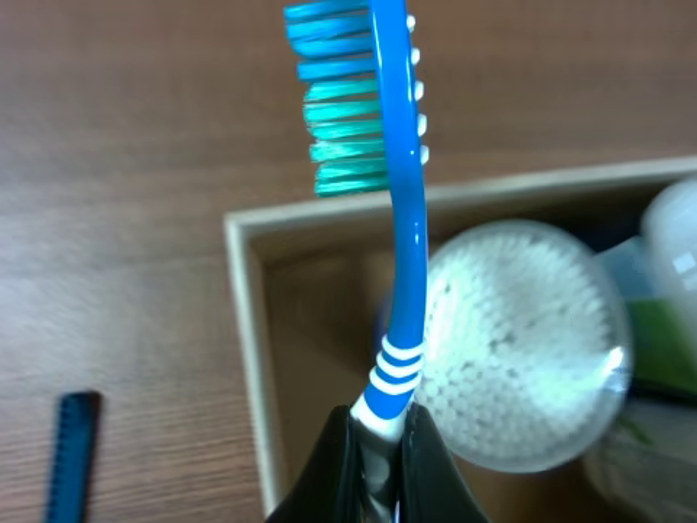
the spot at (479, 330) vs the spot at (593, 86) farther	The spot at (593, 86)
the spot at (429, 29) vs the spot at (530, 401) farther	The spot at (429, 29)
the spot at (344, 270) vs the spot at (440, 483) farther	The spot at (344, 270)
